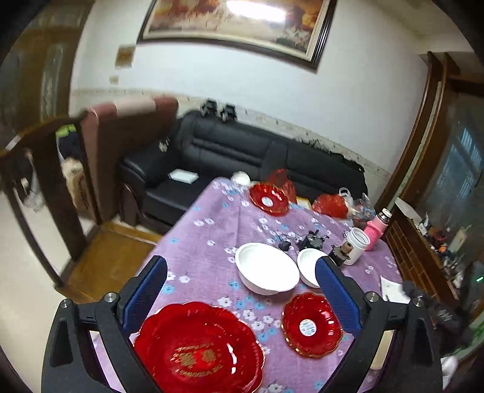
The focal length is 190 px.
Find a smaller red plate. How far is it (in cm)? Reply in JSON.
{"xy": [269, 198], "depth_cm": 73.4}
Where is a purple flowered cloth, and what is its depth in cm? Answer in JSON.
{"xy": [199, 248], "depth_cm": 43.4}
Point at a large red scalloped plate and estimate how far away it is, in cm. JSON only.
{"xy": [194, 347], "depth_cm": 24.2}
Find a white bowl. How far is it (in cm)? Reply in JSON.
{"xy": [264, 267], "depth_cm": 43.5}
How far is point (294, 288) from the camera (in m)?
0.42
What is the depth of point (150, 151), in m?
1.30
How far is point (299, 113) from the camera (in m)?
1.48
